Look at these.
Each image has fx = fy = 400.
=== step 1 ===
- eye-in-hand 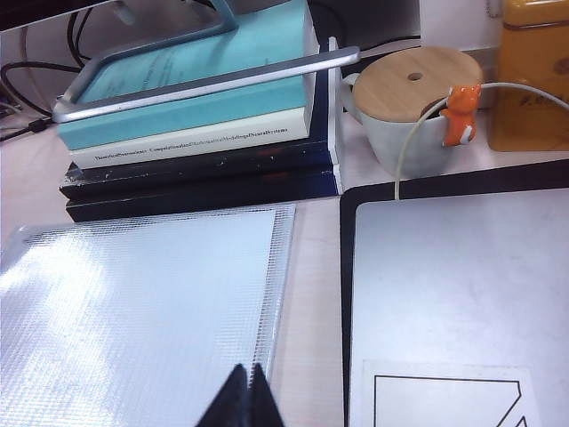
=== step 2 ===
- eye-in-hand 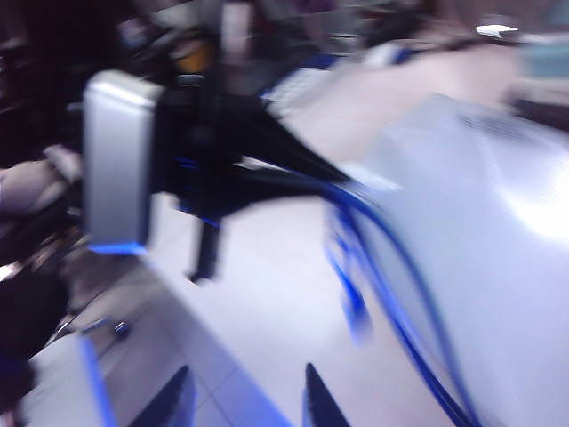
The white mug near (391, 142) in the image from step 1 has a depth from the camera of 13.3 inches.
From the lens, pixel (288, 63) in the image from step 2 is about 35.5 inches away.
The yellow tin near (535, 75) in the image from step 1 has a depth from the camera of 12.1 inches.
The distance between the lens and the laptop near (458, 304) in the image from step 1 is 10.1 inches.
